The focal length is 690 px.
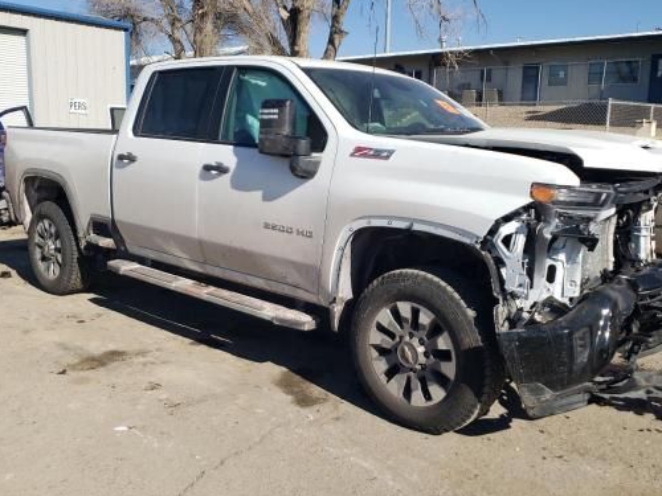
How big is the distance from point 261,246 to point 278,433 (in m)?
1.20

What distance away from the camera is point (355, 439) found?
3.78 meters

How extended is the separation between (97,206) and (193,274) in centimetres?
115

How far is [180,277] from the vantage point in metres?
5.31

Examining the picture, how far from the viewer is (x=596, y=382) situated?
11.9 ft

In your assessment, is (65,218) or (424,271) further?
(65,218)

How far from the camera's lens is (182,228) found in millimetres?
4981

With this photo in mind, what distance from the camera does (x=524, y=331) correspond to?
3.27 metres

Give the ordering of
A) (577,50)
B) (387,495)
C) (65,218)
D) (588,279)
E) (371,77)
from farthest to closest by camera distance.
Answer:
(577,50), (65,218), (371,77), (588,279), (387,495)

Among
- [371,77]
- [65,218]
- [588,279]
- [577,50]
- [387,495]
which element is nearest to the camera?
[387,495]

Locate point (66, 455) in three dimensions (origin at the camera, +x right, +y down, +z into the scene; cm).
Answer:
(-134, 105, 357)

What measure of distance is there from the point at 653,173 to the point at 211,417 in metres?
2.90

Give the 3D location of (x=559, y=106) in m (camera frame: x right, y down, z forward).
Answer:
(8.18, -5.07, 24.56)

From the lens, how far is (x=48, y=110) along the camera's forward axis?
17.6 m

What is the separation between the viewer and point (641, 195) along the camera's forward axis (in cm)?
388

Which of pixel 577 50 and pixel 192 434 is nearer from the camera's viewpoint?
pixel 192 434

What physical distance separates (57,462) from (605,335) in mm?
2791

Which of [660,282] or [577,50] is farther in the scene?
[577,50]

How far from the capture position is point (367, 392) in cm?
403

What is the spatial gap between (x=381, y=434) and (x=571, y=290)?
129 centimetres

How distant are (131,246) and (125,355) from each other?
3.20 feet

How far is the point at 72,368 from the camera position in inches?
187

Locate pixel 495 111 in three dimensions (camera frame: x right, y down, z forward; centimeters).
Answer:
(606, -501, 2531)
